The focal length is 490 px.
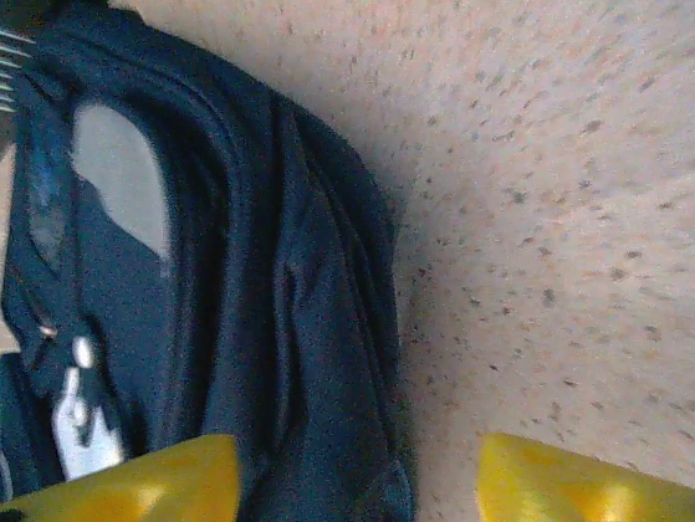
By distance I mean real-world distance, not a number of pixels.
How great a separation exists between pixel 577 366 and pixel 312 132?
0.111m

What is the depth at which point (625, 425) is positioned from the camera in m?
0.133

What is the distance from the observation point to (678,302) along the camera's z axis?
0.409ft

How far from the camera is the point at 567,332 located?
143mm

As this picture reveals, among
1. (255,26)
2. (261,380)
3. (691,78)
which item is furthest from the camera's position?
(255,26)

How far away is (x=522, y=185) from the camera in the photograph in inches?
5.94

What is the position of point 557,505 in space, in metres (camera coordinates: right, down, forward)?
(0.028, 0.032, 0.063)

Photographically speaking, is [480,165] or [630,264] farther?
[480,165]

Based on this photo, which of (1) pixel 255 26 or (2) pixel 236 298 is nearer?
(2) pixel 236 298

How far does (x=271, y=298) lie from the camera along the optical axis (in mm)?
141

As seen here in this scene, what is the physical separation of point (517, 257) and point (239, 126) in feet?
0.311

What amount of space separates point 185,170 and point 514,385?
123 millimetres

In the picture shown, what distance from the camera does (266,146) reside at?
0.487ft

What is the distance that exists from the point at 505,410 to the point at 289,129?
0.113 meters

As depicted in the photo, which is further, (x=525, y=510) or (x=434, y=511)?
(x=434, y=511)

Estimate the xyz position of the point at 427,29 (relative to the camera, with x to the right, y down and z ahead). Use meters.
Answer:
(0.028, -0.081, 0.172)

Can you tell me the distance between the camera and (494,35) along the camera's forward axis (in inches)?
6.13

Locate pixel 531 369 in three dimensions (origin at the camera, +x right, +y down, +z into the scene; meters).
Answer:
(0.058, 0.034, 0.151)

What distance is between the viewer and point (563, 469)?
0.237 ft

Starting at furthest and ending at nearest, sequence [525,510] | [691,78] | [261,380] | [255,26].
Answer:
[255,26]
[261,380]
[691,78]
[525,510]

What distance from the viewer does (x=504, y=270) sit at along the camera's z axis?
15.6 centimetres

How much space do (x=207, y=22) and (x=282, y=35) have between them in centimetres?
6.5

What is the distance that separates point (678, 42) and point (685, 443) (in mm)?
103
